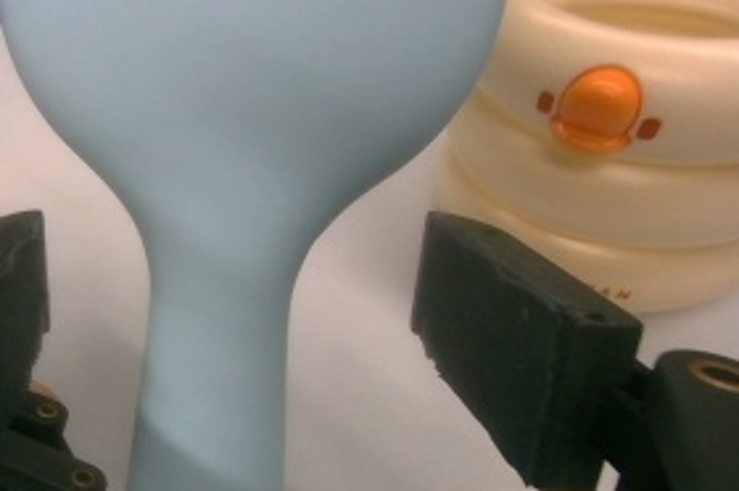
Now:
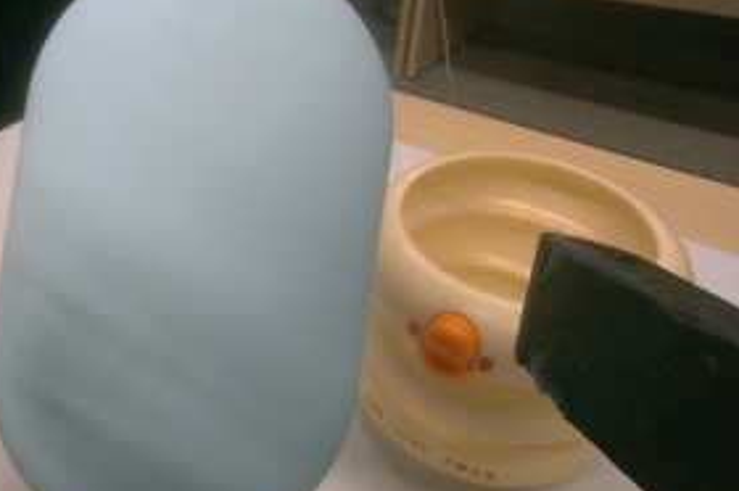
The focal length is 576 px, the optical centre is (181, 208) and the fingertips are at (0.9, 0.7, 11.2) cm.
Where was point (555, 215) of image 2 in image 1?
out of view
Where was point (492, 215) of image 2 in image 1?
[628, 1]
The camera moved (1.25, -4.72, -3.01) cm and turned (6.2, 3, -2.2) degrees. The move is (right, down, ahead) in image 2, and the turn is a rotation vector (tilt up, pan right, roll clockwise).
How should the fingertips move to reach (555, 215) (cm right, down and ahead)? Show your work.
Same point in image 1: out of view, so can't triangulate
Estimated depth: about 22.9 cm
Right of the camera = (x - centre x) * depth / focal length = (555 - 181) * 22.9 / 576 = 14.9 cm
Down from the camera = (y - centre y) * depth / focal length = (215 - 208) * 22.9 / 576 = 0.3 cm
From the fingertips = (right, down, depth) - fingertips = (14.9, 0.3, 22.9) - (0.9, 0.7, 11.2) = (14.0, -0.4, 11.7) cm
Would the fingertips close on that exact spot? no
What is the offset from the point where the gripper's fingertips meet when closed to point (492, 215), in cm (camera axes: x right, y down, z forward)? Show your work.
Same point in image 1: (628, 1)
Lens distortion: small
Corrected for the turn = (628, 1) rotated by (-6.2, -3, 2.2) degrees = (575, 91)
Disparity in y = 91 - 215 = -124 px
Pixels from centre = 91 - 208 = -117 px
Depth = (focal length * move down - pixels from centre * move ahead) / disparity = (576 * (-4.72) - (-117) * (-3.01)) / (-124) = (-2718.72 - 352.17) / (-124) = -3070.89 / (-124) = 24.8 cm
Right of the camera = (x - centre x) * depth / focal length = (492 - 181) * 24.8 / 576 = 13.4 cm
Down from the camera = (y - centre y) * depth / focal length = (215 - 208) * 24.8 / 576 = 0.3 cm
From the fingertips = (right, down, depth) - fingertips = (13.4, 0.3, 24.8) - (0.9, 0.7, 11.2) = (12.5, -0.4, 13.6) cm
Would the fingertips close on that exact spot? no
